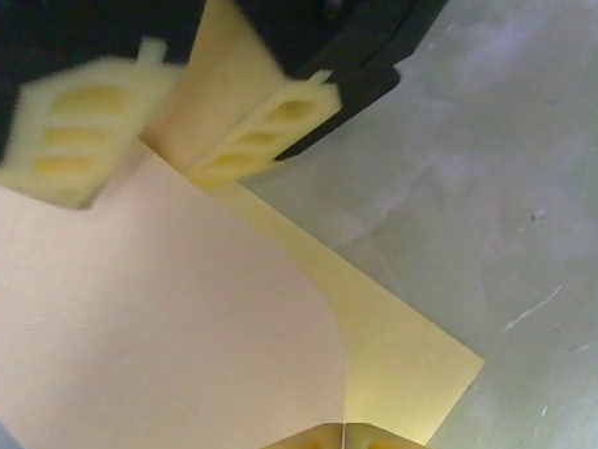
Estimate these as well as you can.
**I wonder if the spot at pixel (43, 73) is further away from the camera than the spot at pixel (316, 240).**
No.

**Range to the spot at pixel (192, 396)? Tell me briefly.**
130 millimeters.

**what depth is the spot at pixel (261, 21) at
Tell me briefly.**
Approximately 91 millimeters.

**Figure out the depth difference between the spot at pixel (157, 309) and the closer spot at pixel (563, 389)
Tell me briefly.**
Roughly 29 millimeters farther from the camera.

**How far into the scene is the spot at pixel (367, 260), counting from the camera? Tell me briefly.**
Roughly 131 millimeters from the viewpoint.

